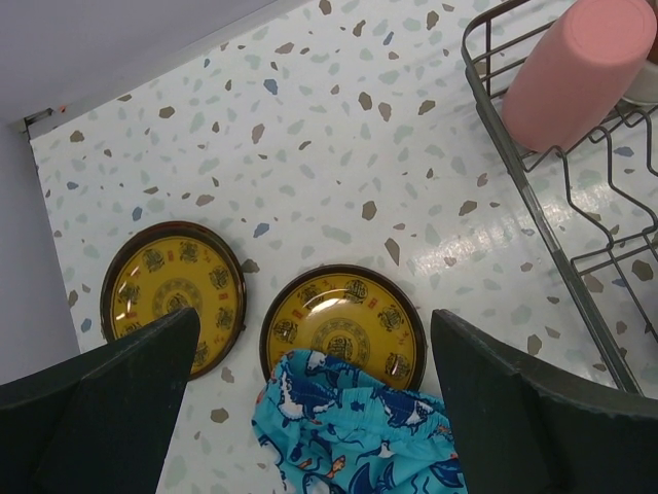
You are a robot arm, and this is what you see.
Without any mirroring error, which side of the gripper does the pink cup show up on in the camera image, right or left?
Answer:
right
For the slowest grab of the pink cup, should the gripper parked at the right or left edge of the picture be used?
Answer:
left
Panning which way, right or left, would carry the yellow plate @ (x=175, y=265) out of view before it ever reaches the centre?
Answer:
right
